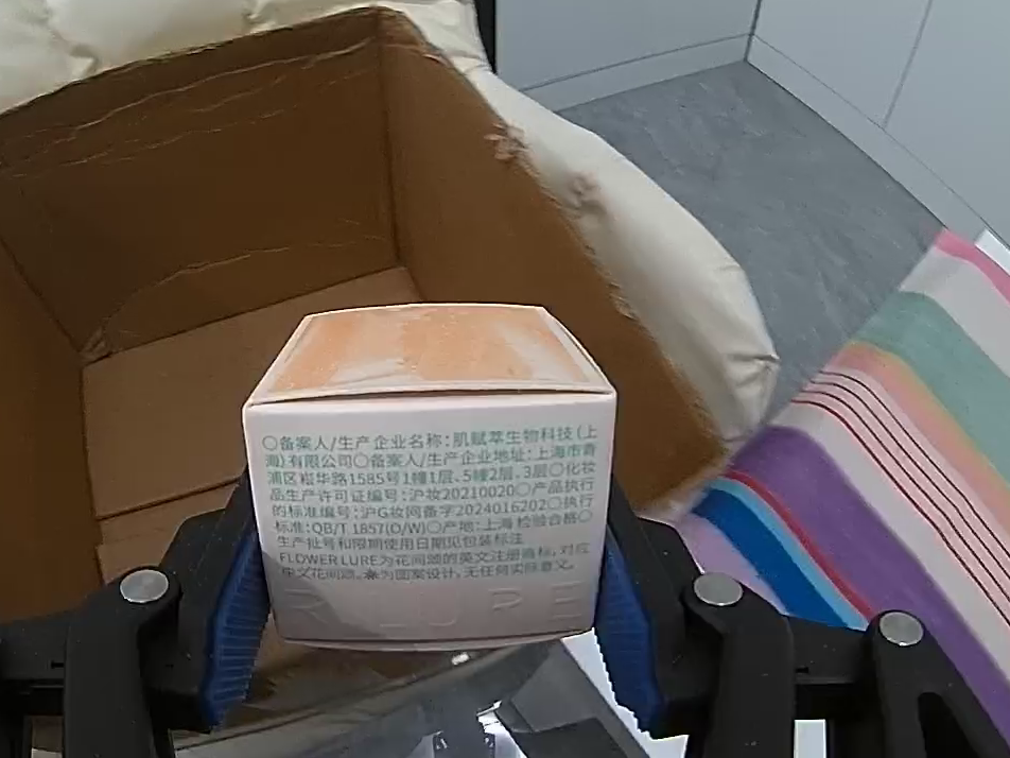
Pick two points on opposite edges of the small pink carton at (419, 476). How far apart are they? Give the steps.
Actual span: about 5.0 cm
Opposite edges: (248, 475), (611, 479)
Span in pixels = sqrt((611 - 248)^2 + (479 - 475)^2) = 363 px
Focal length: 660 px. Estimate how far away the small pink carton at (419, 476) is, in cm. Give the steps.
Depth = focal length * actual span / span in pixels = 660 * 5.0 / 363 = 9.1 cm
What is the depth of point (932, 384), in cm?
35.4
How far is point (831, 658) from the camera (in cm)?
6.1
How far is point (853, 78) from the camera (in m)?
1.156
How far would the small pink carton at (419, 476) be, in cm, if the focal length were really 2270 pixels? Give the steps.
Depth = focal length * actual span / span in pixels = 2270 * 5.0 / 363 = 31.3 cm
